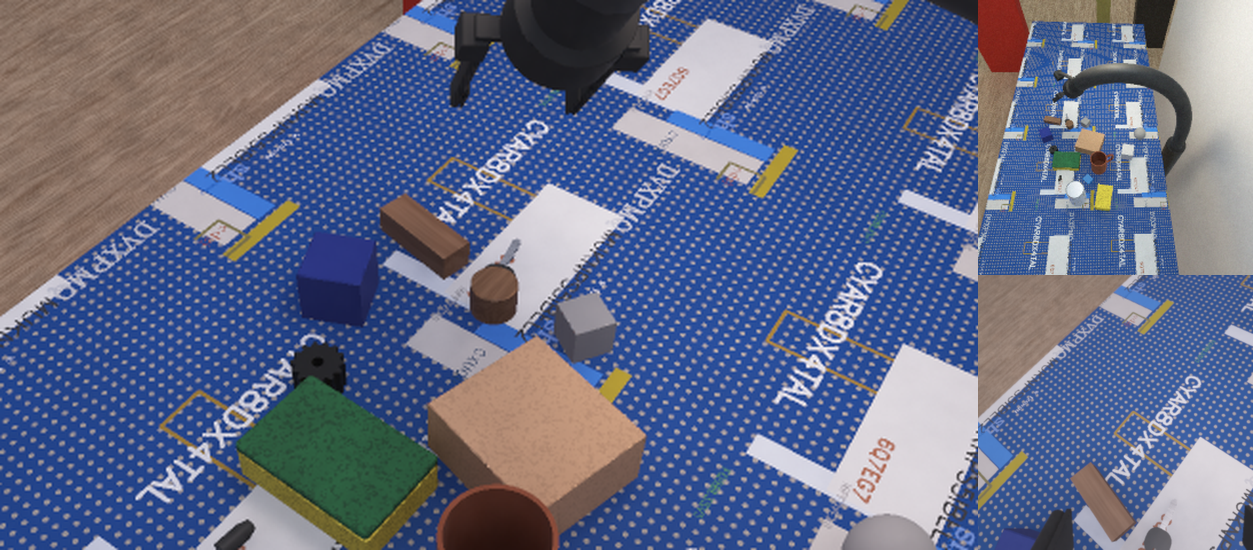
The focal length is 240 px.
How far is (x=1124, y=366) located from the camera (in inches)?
13.56

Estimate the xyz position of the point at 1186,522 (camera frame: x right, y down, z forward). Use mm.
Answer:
(73, 113, 244)

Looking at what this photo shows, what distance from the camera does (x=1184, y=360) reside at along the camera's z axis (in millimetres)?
330

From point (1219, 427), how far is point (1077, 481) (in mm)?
174

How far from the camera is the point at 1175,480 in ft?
0.86

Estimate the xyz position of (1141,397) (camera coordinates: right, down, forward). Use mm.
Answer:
(35, -20, 317)

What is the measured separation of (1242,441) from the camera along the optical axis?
26.6 cm

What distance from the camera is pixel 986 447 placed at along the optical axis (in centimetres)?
33.0

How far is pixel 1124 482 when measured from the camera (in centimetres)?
27.4

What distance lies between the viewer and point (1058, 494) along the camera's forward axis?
0.930 feet

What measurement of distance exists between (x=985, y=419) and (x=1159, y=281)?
347 millimetres

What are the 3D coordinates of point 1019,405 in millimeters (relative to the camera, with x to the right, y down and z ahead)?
(-131, -10, 349)

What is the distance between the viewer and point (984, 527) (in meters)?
0.28

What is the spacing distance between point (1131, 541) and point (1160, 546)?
0.03 metres

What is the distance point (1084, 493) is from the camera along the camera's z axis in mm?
255
